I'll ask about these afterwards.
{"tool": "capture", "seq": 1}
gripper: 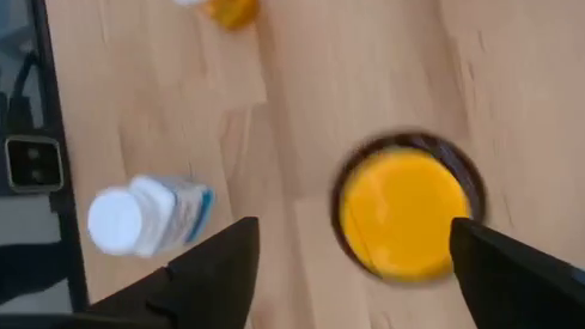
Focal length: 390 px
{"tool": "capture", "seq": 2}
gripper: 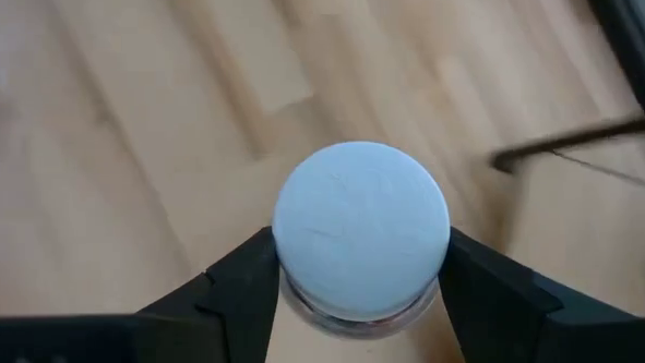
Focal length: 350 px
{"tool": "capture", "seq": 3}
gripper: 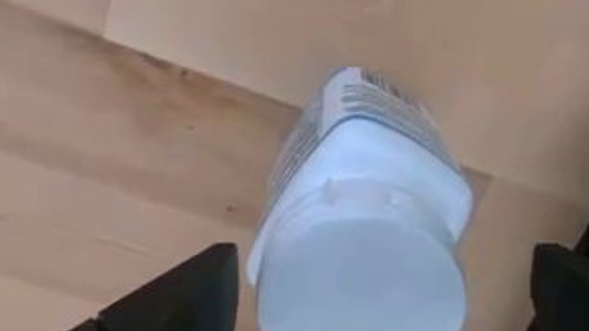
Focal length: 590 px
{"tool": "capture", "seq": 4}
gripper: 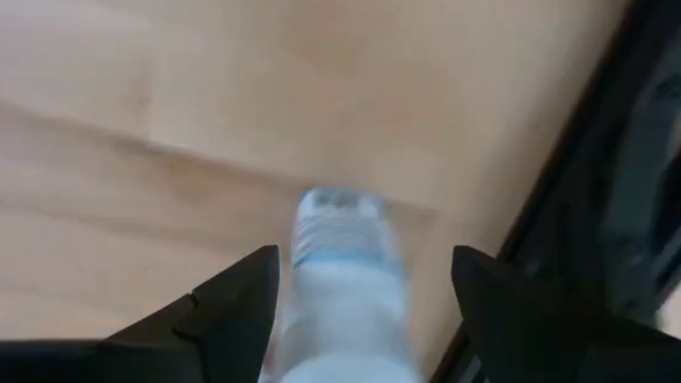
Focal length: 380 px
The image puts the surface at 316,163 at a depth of 15.7 centimeters.
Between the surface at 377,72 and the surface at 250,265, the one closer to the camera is the surface at 250,265.
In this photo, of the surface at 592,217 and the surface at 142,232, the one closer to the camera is the surface at 592,217.
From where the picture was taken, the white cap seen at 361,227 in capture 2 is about 9.5 centimeters away.
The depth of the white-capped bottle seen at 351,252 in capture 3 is 10.5 centimeters.
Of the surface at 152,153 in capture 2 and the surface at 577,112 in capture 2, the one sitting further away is the surface at 577,112 in capture 2.
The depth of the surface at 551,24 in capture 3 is 16.5 centimeters.
